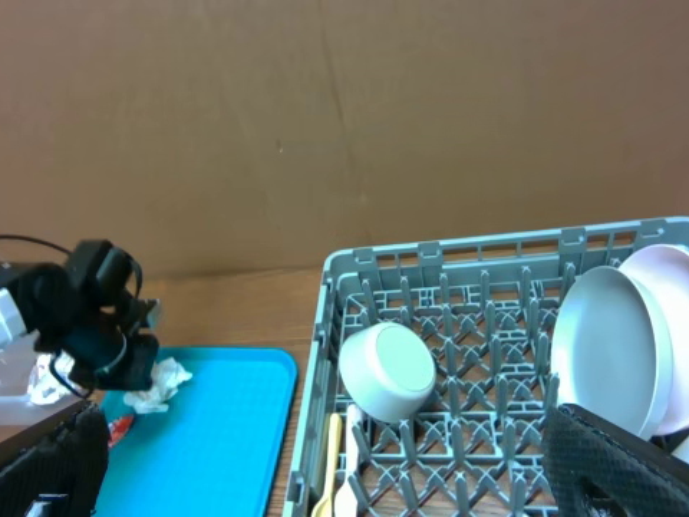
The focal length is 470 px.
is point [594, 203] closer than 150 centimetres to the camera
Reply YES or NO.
YES.
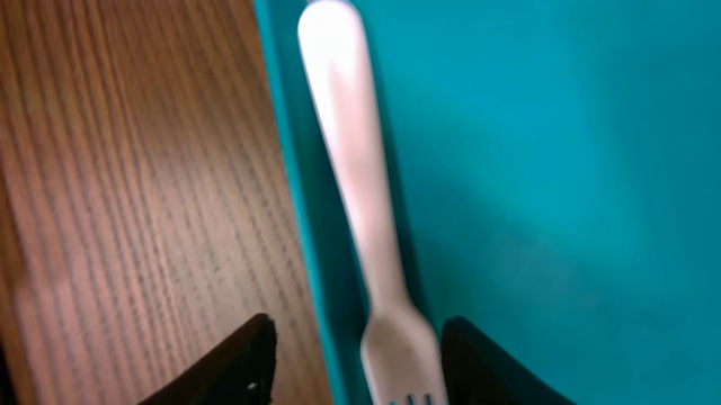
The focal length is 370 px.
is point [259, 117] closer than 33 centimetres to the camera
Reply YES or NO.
YES.
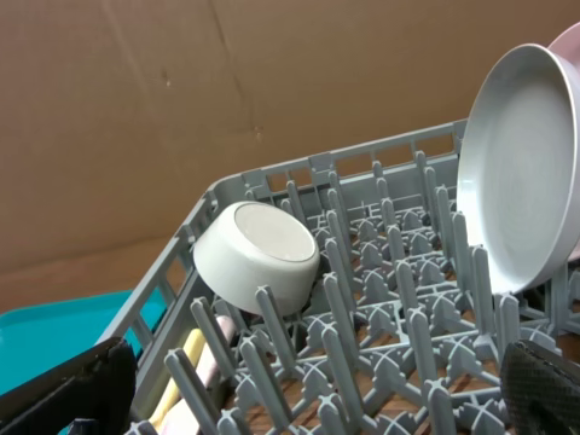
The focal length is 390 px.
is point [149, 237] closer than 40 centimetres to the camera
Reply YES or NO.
NO.
